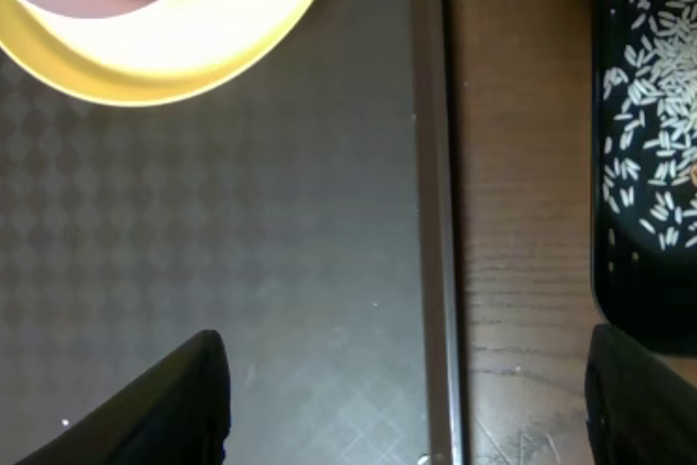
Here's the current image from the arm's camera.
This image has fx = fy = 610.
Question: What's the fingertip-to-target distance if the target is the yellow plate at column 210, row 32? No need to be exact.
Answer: 0.20 m

